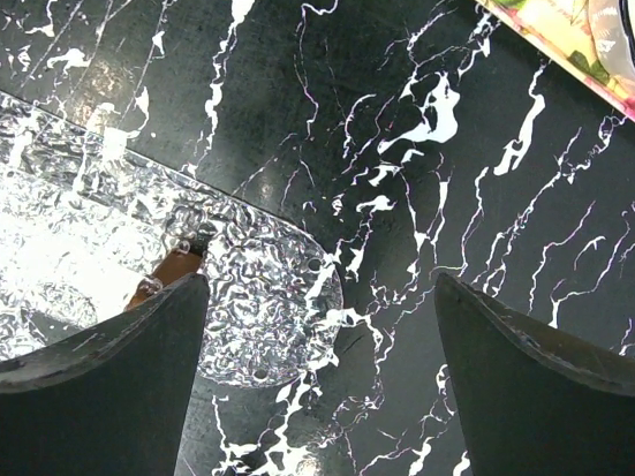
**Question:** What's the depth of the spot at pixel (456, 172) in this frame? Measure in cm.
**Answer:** 27.3 cm or so.

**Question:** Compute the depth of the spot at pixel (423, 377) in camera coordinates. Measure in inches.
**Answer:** Close to 12.3 in.

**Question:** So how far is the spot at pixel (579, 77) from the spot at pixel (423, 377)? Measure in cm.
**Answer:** Best guess: 21.1 cm.

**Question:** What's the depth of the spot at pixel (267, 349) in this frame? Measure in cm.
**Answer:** That's 30.0 cm.

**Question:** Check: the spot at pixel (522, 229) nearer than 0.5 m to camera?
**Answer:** Yes.

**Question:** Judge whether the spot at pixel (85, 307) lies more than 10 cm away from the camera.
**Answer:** Yes.

